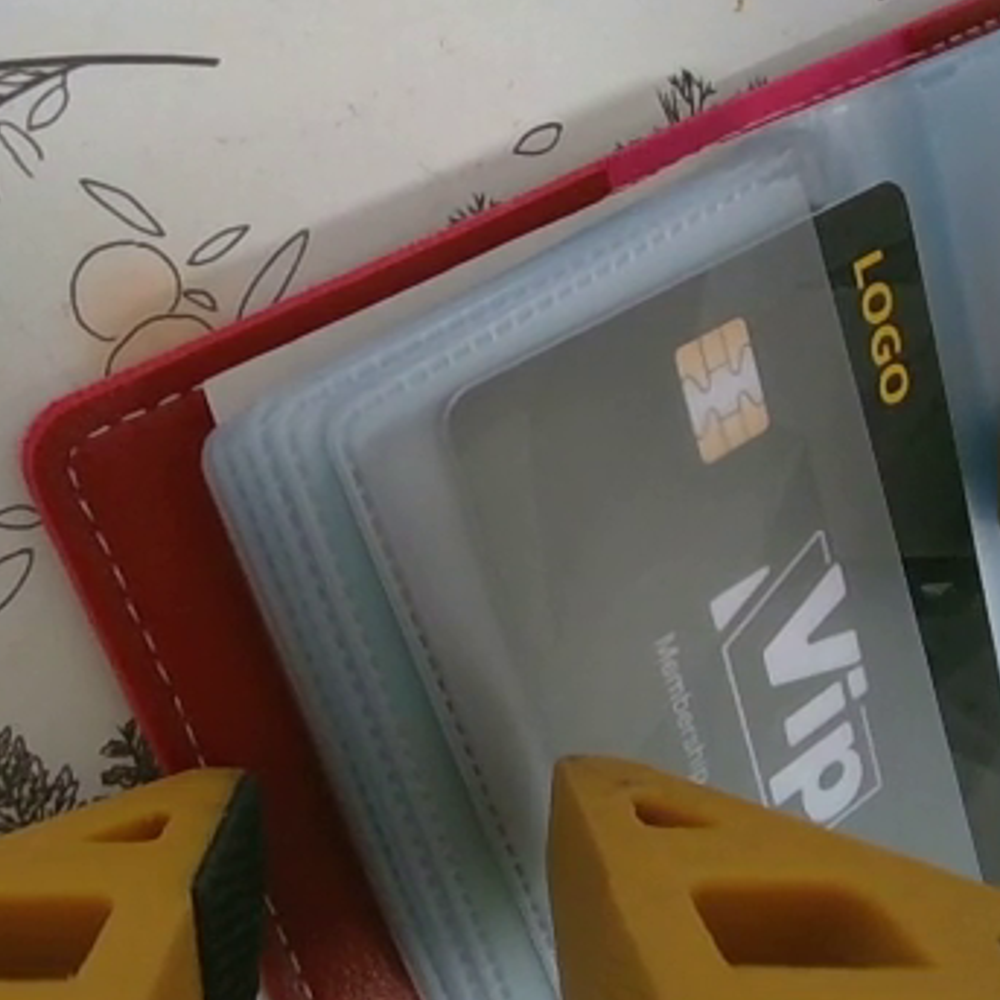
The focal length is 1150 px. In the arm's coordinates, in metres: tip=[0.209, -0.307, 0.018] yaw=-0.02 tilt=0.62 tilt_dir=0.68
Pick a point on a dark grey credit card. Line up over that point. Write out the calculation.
Dark grey credit card: at (712, 485)
Going straight down, the gripper lands at: (401, 818)
Gap right in the picture ~ 0.029 m
Gap up in the picture ~ 0.026 m
Picture right, in the arm's axes = (cos(yaw), sin(yaw)) = (cos(-0.02), sin(-0.02)) = (1.000, -0.020)
Picture up, in the arm's axes = (-sin(yaw), cos(yaw)) = (0.020, 1.000)
Move = gap right * picture right + gap up * picture up = 0.029 * (1.000, -0.020) + 0.026 * (0.020, 1.000) = (0.030, 0.025) m
Target = tip + move = (0.209, -0.307) + (0.030, 0.025) = (0.239, -0.282) m
Length of the move = sqrt(0.030**2 + 0.025**2) = 0.039 m
Lined up to begin with (within 0.02 m)? 0.039 >= 0.02, so no
